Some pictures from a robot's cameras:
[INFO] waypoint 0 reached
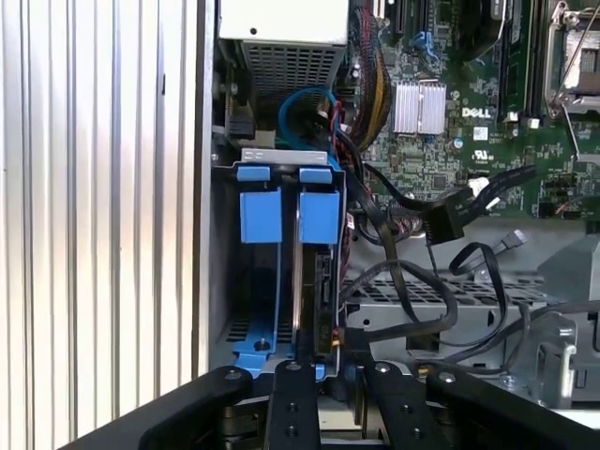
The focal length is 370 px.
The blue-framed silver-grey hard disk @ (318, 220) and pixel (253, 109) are ninety-six millimetres apart.
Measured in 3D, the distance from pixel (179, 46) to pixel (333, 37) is two hundred twelve millimetres.
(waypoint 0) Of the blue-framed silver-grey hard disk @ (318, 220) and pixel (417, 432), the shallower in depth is pixel (417, 432).
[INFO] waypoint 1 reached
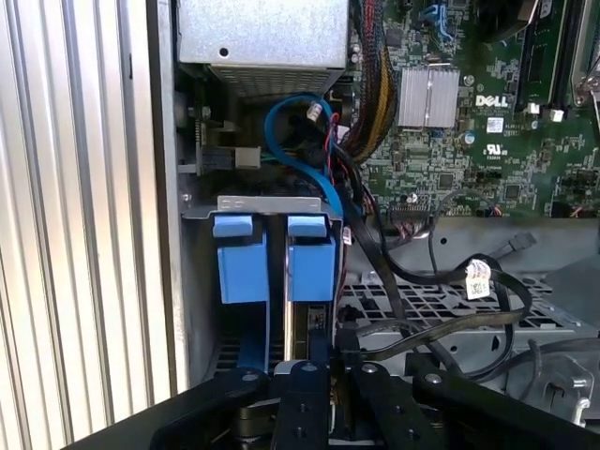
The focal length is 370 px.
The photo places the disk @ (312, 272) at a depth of one hundred sixty-six millimetres.
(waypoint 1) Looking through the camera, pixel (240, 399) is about ninety-nine millimetres away.
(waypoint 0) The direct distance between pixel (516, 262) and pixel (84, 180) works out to four hundred nine millimetres.
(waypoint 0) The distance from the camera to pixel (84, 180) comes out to three hundred thirty-six millimetres.
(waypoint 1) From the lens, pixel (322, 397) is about ninety-two millimetres away.
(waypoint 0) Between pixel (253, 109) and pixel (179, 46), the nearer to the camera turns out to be pixel (253, 109).
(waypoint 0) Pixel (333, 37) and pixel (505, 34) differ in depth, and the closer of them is pixel (333, 37).
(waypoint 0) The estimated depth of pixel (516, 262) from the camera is three hundred forty-eight millimetres.
